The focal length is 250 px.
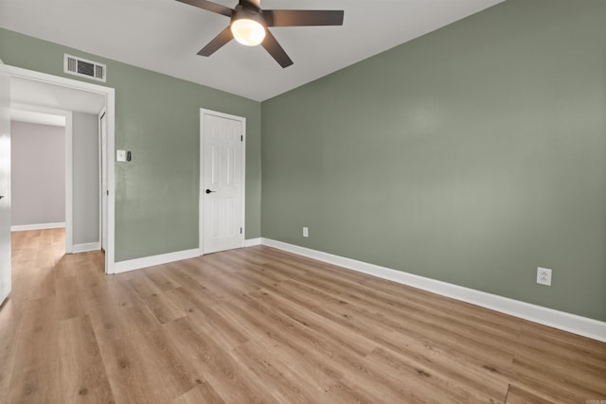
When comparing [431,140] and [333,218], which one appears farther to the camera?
[333,218]

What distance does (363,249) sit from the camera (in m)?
3.15

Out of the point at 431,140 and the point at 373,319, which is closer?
the point at 373,319

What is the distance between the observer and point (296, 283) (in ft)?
9.16

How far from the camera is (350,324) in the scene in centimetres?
196

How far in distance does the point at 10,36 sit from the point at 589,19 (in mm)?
4960

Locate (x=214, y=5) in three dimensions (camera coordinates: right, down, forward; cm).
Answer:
(-60, -133, 170)

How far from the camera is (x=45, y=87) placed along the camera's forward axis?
123 inches

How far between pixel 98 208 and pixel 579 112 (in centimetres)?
616

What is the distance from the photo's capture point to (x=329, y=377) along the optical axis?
1.41m

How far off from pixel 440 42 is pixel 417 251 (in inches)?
82.9

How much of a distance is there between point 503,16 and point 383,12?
0.98 metres

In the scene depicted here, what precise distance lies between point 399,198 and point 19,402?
10.1ft

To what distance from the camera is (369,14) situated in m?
2.25

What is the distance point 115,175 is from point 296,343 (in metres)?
2.97

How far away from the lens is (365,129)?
10.1ft

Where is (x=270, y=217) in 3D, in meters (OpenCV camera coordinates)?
(-0.58, 0.27, 4.49)

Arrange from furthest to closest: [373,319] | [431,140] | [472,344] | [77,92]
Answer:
[77,92], [431,140], [373,319], [472,344]

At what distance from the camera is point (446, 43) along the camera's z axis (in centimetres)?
243

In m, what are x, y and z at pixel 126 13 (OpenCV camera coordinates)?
(-1.58, -1.68, 2.25)

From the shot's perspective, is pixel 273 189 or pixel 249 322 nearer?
pixel 249 322

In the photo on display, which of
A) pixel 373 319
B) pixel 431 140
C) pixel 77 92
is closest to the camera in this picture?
pixel 373 319

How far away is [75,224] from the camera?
4.09 m
